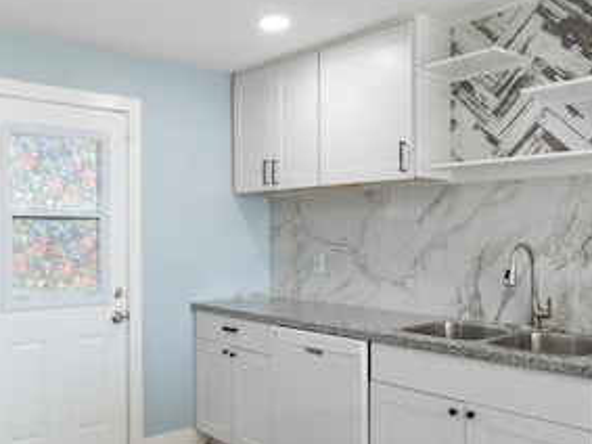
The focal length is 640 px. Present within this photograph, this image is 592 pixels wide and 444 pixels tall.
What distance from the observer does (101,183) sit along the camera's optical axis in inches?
136

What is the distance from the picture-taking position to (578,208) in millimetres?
2842

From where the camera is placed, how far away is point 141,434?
3556 mm

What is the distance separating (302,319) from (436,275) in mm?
731

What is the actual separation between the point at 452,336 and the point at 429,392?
56 centimetres

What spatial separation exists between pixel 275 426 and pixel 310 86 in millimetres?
1825

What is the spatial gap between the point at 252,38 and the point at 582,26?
1539 mm

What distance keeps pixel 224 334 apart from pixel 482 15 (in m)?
2.10

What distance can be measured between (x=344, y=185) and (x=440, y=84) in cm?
68

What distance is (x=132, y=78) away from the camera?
3.59m

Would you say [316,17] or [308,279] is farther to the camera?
[308,279]

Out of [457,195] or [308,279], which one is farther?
[308,279]

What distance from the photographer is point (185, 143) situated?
3.83 metres

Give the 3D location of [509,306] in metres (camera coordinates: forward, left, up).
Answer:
(3.04, -0.96, -0.39)

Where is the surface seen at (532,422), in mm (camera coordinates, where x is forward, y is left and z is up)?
(2285, -802, -690)

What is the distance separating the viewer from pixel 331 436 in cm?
295

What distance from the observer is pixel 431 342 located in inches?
101

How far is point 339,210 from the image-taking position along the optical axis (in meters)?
3.84

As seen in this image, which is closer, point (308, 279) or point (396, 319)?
point (396, 319)

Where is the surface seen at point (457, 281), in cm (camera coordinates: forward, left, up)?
(325, -78, -30)

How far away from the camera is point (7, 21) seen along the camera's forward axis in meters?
3.01
